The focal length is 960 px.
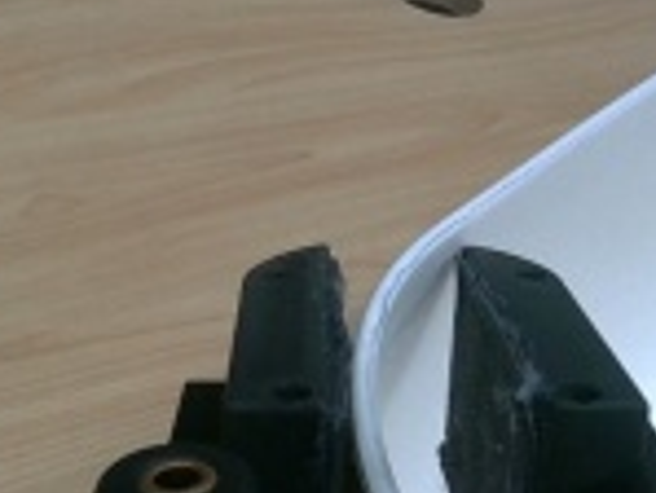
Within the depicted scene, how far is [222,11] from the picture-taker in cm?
44.1

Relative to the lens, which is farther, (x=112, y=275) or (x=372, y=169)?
(x=372, y=169)

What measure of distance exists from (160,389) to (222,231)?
0.074 m

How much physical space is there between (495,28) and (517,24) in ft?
0.049

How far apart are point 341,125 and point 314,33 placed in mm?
72

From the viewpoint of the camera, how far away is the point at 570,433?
7.4 centimetres

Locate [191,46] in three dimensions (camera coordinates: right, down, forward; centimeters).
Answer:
(-5.9, -8.5, 41.4)

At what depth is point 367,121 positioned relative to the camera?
0.396m

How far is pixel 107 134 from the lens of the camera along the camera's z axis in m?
0.353

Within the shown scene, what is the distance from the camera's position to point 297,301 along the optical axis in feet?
0.307

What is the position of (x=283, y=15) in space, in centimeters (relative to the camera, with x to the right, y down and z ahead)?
(-2.1, -10.7, 45.1)

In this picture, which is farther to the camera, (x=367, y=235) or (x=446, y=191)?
(x=446, y=191)

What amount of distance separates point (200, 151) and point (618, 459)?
296 millimetres

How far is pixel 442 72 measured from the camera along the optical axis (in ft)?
1.447

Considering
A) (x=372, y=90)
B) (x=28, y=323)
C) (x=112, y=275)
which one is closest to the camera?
(x=28, y=323)

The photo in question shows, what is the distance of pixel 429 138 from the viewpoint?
396 mm

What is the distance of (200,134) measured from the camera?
36.5 centimetres

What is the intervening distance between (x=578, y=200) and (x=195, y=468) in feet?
0.377

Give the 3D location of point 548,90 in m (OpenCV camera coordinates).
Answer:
(0.101, -0.071, 0.447)

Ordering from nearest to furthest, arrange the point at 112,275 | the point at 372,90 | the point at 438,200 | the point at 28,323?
the point at 28,323, the point at 112,275, the point at 438,200, the point at 372,90

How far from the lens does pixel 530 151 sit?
1.322 feet
